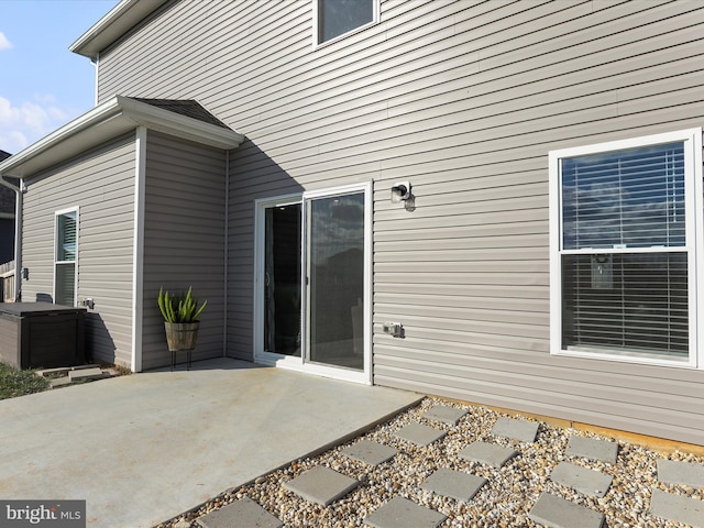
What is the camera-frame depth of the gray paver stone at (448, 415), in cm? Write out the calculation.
Opposite edges: (423, 415), (467, 411)
Real size across the line of sight ≈ 34.4 cm
Apparent size = √((467 - 423)² + (415 - 411)²) = 44 px
Focal length ≈ 400 px
Depth = focal length × real size / apparent size = 400 × 34.4 / 44 = 312.7 cm
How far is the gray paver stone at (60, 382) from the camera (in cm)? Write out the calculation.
Opposite edges: (49, 384), (70, 380)
Real size across the line of sight ≈ 21.3 cm
Apparent size = √((70 - 49)² + (384 - 380)²) = 21 px
Depth = focal length × real size / apparent size = 400 × 21.3 / 21 = 405.7 cm
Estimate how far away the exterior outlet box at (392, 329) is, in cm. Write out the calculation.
Opposite edges: (382, 329), (404, 330)
Real size across the line of sight ≈ 21.2 cm
Apparent size = √((404 - 382)² + (330 - 329)²) = 22 px
Depth = focal length × real size / apparent size = 400 × 21.2 / 22 = 385.5 cm
